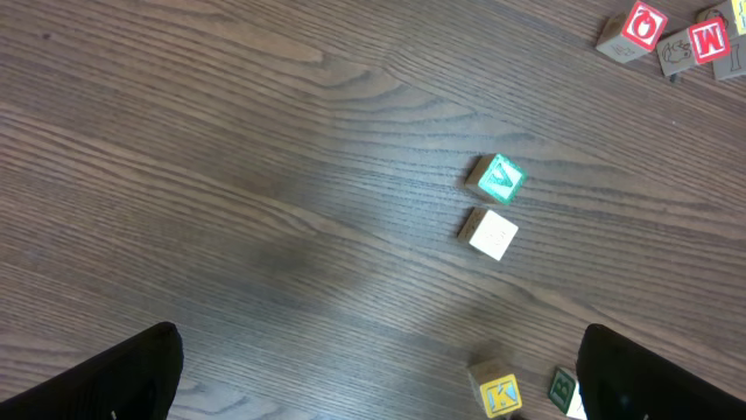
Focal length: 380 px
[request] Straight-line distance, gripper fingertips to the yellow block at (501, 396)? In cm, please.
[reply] 25.2
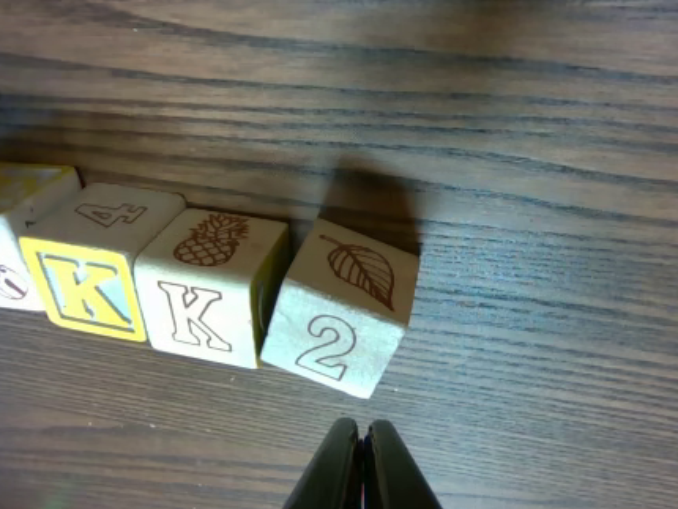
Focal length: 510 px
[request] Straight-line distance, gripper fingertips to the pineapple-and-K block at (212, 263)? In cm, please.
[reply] 5.6
